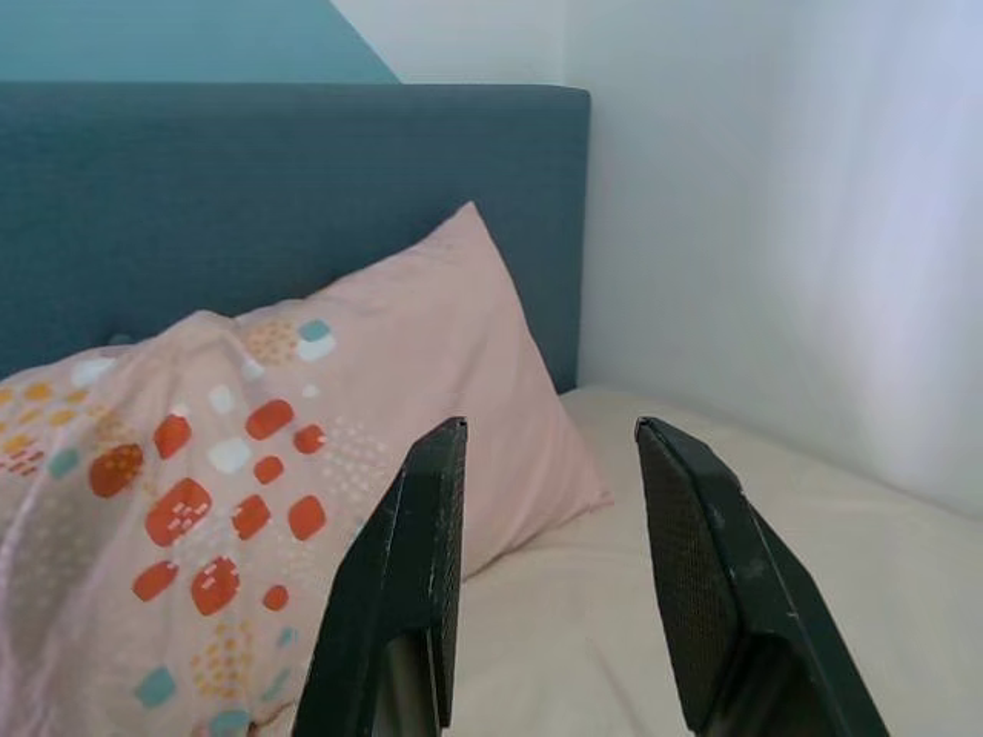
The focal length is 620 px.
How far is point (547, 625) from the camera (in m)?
0.594
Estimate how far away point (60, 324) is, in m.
0.506
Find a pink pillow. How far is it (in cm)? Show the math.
Position in the image: (427, 323)
Opposite edges: (381, 261), (529, 536)
Size in the image = sqrt((529 - 381)^2 + (536 - 261)^2) = 312 px
True size: about 33.3 cm
Distance = focal length * true size / size in the image = 620 * 33.3 / 312 = 66.2 cm
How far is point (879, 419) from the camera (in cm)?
75.4
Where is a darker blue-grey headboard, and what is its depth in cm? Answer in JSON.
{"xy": [158, 203], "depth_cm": 53.3}
